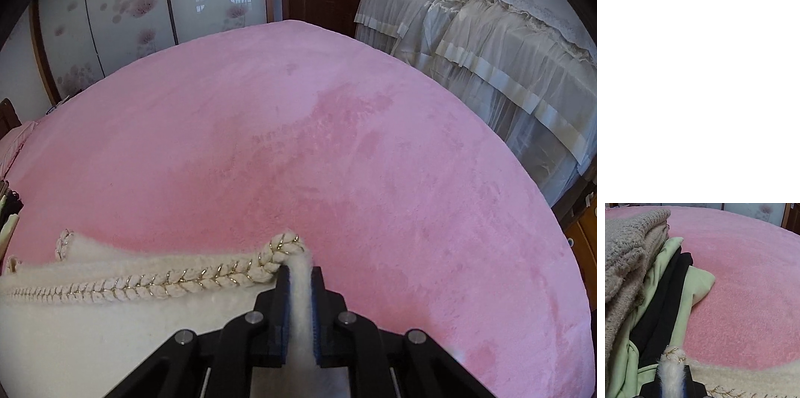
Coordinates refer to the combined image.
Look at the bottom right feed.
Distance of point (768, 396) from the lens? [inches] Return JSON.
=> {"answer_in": 3.8}
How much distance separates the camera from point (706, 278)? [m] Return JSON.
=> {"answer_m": 0.219}
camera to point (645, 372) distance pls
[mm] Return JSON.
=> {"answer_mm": 102}
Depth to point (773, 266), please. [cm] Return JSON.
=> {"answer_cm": 32.5}
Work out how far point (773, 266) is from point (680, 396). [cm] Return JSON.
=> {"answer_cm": 33.1}
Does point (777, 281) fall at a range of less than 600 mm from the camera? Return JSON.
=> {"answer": true}
